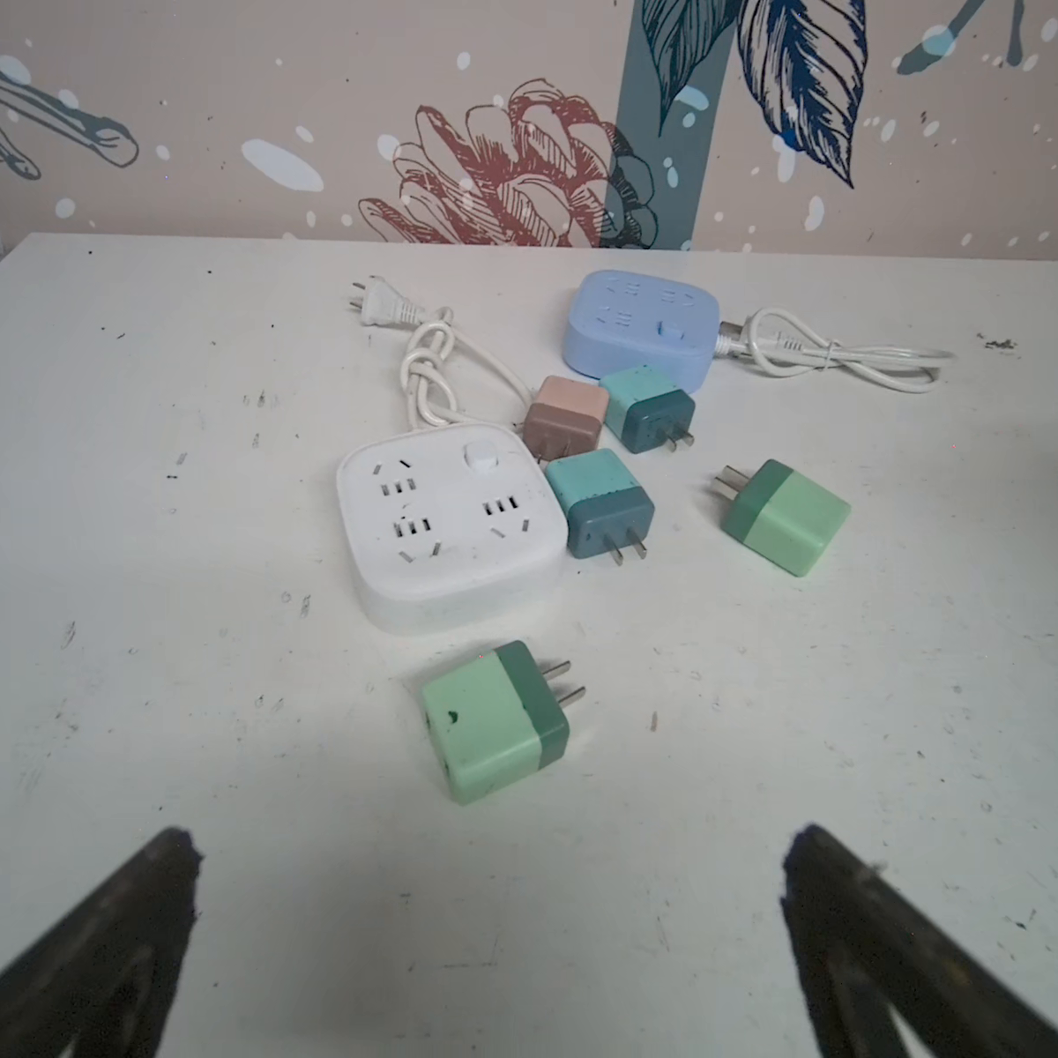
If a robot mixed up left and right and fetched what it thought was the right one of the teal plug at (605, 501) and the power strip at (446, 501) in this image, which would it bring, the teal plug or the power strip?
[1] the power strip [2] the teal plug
[1] the power strip
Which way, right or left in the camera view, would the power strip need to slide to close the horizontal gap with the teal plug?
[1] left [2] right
[2] right
